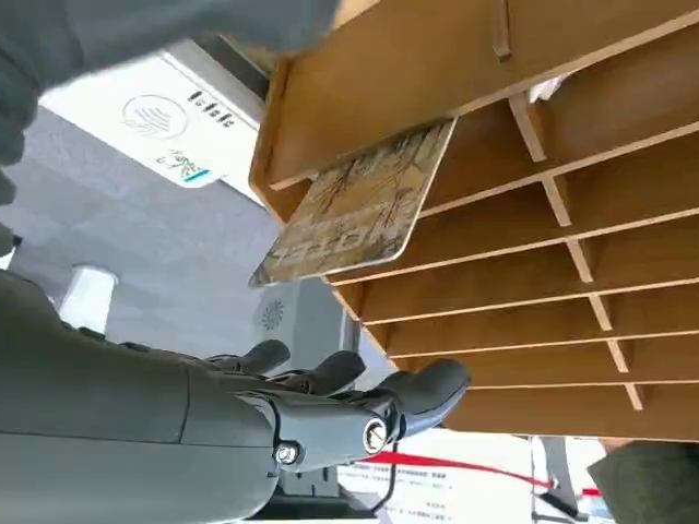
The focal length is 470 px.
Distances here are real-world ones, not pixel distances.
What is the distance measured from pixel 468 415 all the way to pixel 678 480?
58.0cm

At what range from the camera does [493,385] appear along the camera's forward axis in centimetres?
22.4

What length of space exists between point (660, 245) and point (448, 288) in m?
0.077

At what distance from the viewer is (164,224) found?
2067 mm

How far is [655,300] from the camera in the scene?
177 mm

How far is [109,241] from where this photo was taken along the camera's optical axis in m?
2.307

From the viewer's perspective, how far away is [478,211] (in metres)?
0.180

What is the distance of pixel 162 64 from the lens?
18.3 centimetres

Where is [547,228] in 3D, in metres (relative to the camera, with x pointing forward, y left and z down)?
(0.160, -0.066, -0.011)

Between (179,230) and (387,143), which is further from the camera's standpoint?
(179,230)

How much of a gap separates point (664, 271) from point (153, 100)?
0.206 metres

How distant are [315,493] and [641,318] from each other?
1.225 metres

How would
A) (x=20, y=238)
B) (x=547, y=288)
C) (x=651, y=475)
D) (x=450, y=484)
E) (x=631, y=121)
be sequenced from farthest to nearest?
(x=450, y=484) > (x=20, y=238) > (x=651, y=475) > (x=547, y=288) > (x=631, y=121)

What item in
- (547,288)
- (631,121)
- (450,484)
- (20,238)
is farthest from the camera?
(450,484)

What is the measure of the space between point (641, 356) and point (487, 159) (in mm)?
107

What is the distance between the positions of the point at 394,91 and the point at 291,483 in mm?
1207

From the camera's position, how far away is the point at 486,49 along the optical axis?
0.139 meters

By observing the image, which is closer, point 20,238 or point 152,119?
point 152,119

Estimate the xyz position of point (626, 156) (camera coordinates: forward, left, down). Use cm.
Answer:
(15.6, -8.9, -3.4)

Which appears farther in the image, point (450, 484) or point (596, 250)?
point (450, 484)

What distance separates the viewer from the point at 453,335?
220mm

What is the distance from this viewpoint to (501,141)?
157mm

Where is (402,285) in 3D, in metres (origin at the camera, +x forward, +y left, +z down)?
(0.220, -0.024, 0.011)
